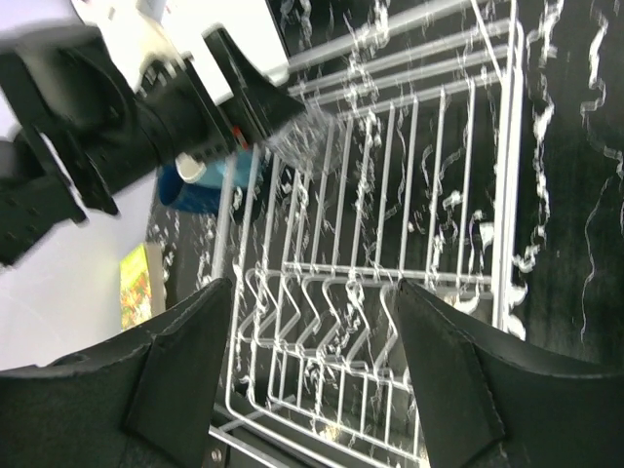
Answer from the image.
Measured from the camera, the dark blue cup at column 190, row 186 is 0.569 m away.
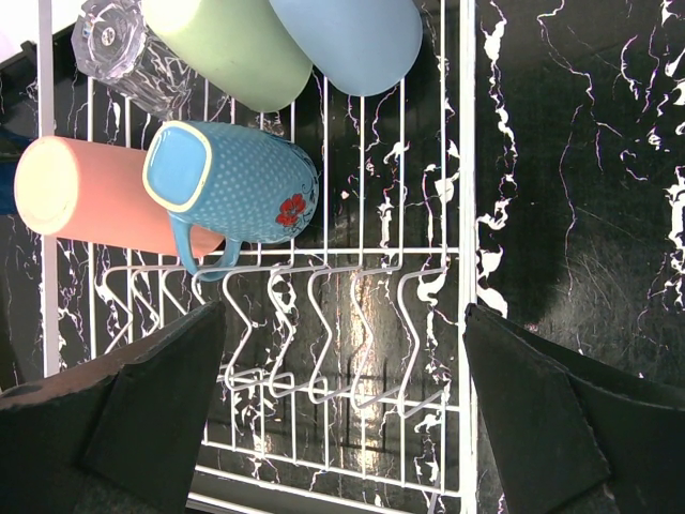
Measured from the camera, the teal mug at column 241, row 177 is 0.249 m away.
